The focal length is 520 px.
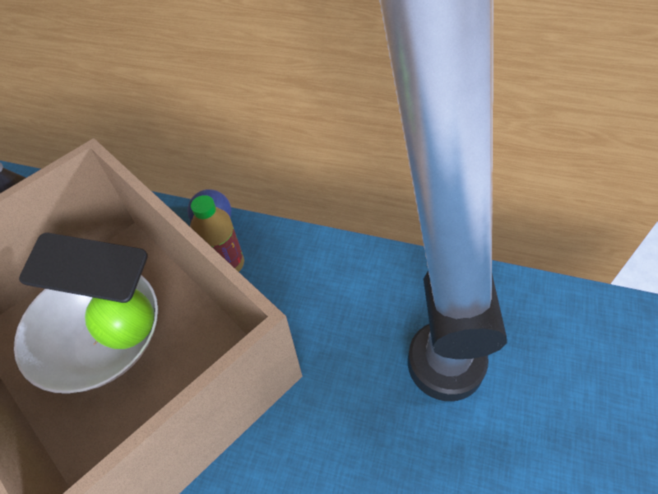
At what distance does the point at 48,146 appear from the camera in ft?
4.368

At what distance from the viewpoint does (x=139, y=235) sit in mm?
827

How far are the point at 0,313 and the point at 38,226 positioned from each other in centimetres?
15.0

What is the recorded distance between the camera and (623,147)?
83.7cm

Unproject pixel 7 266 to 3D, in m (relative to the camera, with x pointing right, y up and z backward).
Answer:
(-0.447, -0.027, -0.720)

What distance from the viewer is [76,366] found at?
0.697m

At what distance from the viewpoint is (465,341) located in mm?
521

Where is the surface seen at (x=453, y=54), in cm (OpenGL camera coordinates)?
(6.4, 9.9, -26.6)

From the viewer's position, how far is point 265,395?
625 millimetres

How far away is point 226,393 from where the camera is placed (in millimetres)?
544

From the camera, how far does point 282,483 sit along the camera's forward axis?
23.84 inches

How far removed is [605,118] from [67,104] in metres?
1.089

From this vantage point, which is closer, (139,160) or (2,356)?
(2,356)

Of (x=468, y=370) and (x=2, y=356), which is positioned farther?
(x=2, y=356)

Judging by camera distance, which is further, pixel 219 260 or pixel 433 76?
pixel 219 260

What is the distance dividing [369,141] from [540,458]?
0.613 metres

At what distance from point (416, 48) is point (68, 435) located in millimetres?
632
